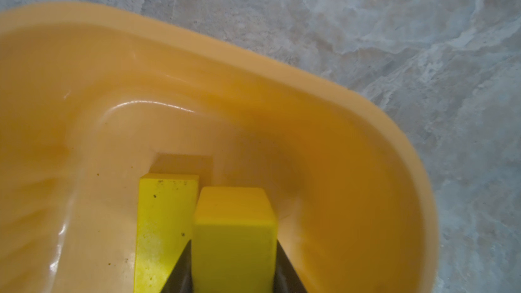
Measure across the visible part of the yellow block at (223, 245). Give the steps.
Actual span: about 2.9 cm
Edge pixels: (191, 245), (276, 245)
Apparent span = 276 - 191 = 85 px
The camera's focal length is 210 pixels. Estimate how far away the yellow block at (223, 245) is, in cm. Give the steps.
Distance from the camera = focal length * actual span / apparent span = 210 * 2.9 / 85 = 7.2 cm
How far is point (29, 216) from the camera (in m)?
0.10
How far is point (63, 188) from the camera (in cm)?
11.3
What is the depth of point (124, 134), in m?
0.12
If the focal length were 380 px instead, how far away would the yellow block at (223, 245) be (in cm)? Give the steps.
Distance from the camera = focal length * actual span / apparent span = 380 * 2.9 / 85 = 13.0 cm
